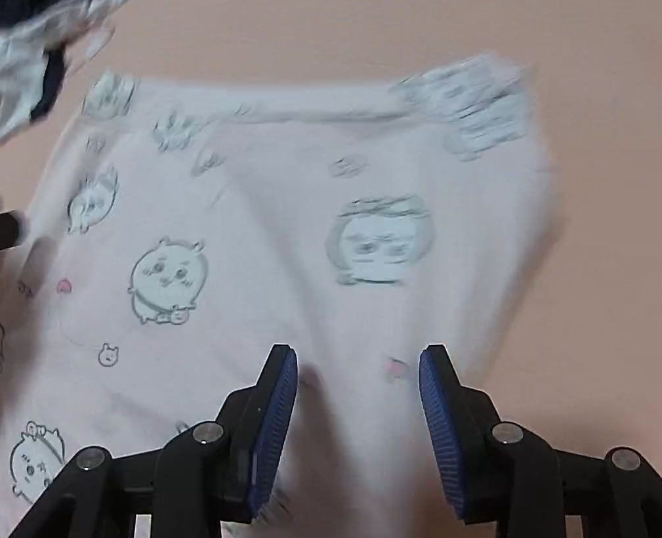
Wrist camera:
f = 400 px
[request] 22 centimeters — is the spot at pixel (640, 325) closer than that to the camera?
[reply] Yes.
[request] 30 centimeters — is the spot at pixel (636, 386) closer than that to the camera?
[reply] Yes.
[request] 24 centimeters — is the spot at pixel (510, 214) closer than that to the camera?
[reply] Yes.
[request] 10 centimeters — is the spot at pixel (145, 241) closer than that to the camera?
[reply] No.
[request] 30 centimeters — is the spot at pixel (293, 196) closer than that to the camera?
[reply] Yes.
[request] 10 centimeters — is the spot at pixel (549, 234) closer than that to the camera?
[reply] No.
